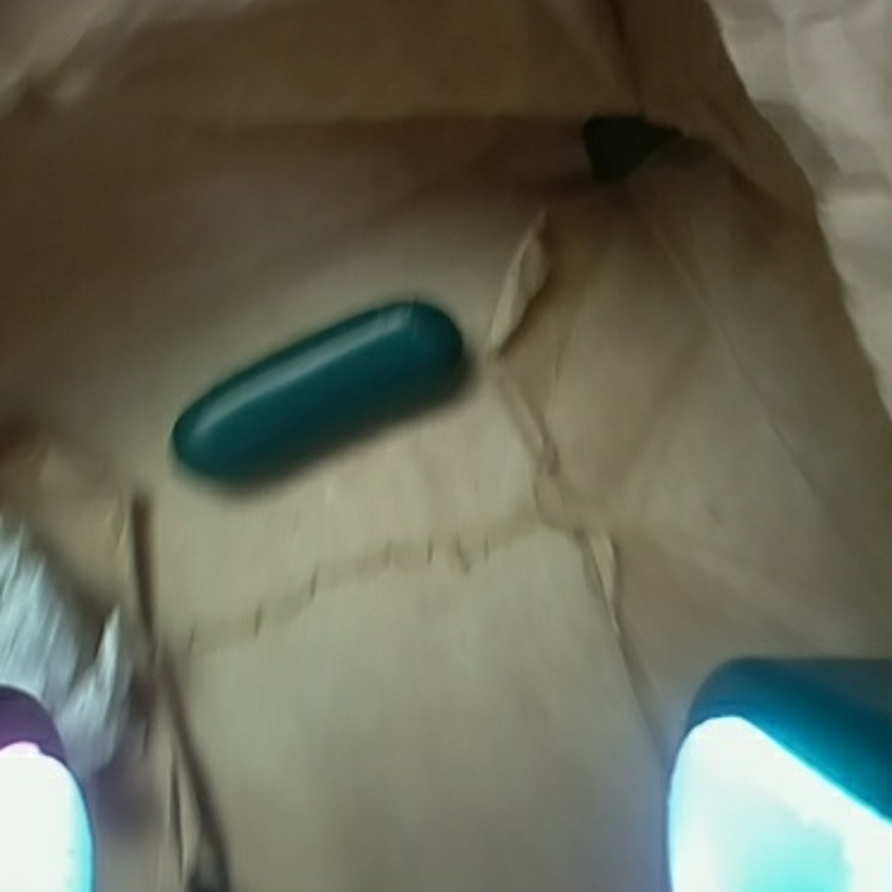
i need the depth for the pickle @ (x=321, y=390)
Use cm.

18.4 cm

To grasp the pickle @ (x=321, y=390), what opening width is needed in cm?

2.6 cm

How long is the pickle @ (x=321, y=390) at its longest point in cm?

7.4 cm

